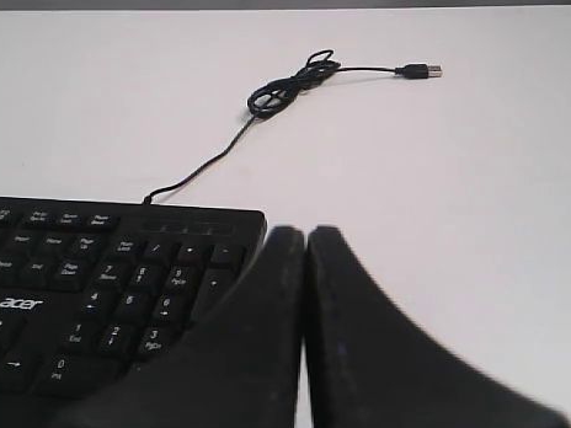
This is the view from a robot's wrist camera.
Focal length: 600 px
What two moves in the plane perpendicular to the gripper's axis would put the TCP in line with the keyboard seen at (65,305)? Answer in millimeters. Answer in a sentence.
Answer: Shift 113 millimetres left and 111 millimetres down.
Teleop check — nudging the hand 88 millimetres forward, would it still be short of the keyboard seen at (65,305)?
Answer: Yes
